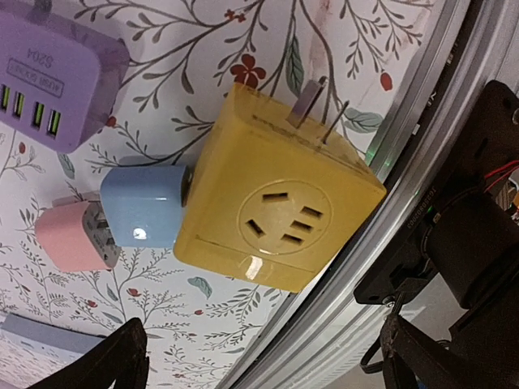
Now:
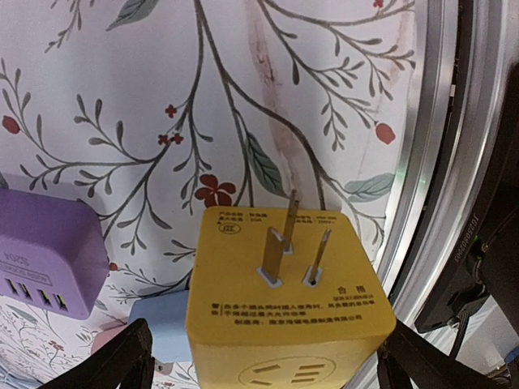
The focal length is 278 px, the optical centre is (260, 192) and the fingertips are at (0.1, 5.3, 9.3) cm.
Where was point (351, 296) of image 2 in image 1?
[352, 162]
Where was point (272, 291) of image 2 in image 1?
[296, 131]
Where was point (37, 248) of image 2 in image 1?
[79, 47]
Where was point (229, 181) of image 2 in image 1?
[263, 68]
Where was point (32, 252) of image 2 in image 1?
[69, 52]
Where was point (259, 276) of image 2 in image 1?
[285, 122]
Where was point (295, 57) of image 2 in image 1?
[347, 2]
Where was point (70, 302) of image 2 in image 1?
[66, 125]
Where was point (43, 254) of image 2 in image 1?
[80, 55]
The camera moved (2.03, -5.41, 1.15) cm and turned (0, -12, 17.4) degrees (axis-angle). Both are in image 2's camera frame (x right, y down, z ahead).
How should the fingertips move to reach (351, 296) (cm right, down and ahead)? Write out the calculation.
Same point in image 1: (352, 162)
Lens distortion: large, but it has little effect on this depth
Without the rotation = (352, 162) rotated by (0, 12, -17.4) degrees = (406, 121)
Parallax in y = 121 - 296 = -175 px
Pixels from centre = 121 - 192 = -71 px
Depth = (focal length * move down - pixels from centre * move ahead) / parallax = (278 * (-5.41) - (-71) * 1.15) / (-175) = (-1503.98 - (-81.65)) / (-175) = -1422.33 / (-175) = 8.1 cm
Right of the camera ≈ 2.9 cm
Down from the camera ≈ 3.3 cm
Offset = (right, down, depth) - fingertips = (2.9, 3.3, 8.1) - (0.1, 5.3, 9.3) = (2.8, -2.0, -1.2) cm
Between the fingers? no
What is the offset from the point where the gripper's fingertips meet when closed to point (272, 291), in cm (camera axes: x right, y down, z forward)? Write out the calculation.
Same point in image 1: (296, 131)
Lens distortion: small
Without the rotation = (296, 131) rotated by (0, 12, -17.4) degrees = (336, 111)
Parallax in y = 111 - 291 = -180 px
Pixels from centre = 111 - 192 = -81 px
Depth = (focal length * move down - pixels from centre * move ahead) / parallax = (278 * (-5.41) - (-81) * 1.15) / (-180) = (-1503.98 - (-93.15)) / (-180) = -1410.83 / (-180) = 7.8 cm
Right of the camera = (x - centre x) * depth / focal length = (272 - 260) * 7.8 / 278 = 0.3 cm
Down from the camera = (y - centre y) * depth / focal length = (291 - 192) * 7.8 / 278 = 2.8 cm
Offset = (right, down, depth) - fingertips = (0.3, 2.8, 7.8) - (0.1, 5.3, 9.3) = (0.2, -2.5, -1.5) cm
Between the fingers? no
